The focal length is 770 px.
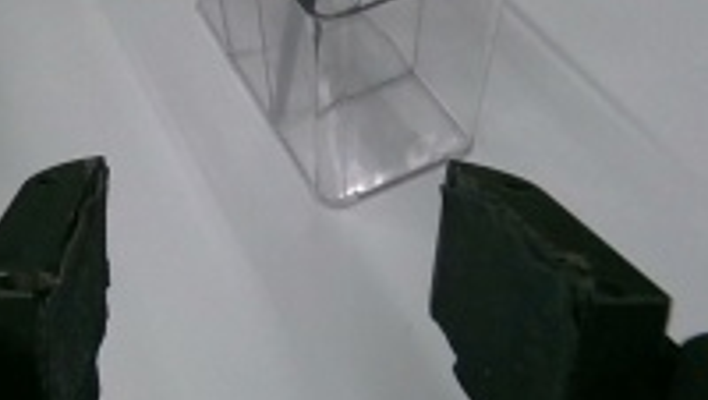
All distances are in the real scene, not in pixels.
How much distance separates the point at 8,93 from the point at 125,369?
137 mm

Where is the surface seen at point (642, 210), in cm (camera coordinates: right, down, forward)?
(9.0, 0.3, 26.9)

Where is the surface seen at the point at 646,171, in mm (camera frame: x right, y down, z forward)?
(94, -10, 278)

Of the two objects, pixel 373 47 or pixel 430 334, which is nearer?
pixel 373 47

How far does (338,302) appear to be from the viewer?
247 mm

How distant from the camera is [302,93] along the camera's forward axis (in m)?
0.231

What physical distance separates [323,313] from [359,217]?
0.123ft

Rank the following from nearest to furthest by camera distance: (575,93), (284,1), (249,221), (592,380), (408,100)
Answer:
(592,380) → (284,1) → (408,100) → (249,221) → (575,93)

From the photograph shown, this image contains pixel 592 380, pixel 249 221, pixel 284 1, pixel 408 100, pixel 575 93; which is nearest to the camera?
pixel 592 380

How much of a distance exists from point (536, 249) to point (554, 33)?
9.86 inches

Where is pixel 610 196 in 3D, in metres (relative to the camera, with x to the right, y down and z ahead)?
(0.081, -0.002, 0.272)

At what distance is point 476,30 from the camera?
0.752 ft

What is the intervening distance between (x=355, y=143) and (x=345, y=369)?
0.224ft

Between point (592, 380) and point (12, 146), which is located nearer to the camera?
point (592, 380)

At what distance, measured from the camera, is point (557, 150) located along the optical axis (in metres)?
0.283

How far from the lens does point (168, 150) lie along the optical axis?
0.281 metres

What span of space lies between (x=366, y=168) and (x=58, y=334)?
0.193m

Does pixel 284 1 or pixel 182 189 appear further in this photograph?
pixel 182 189

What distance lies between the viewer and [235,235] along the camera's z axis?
26.0 centimetres

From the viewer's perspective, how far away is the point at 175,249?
256mm

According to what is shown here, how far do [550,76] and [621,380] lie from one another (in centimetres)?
23.9

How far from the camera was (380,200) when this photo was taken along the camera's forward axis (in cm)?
27.0

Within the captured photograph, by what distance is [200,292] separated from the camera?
24.8cm
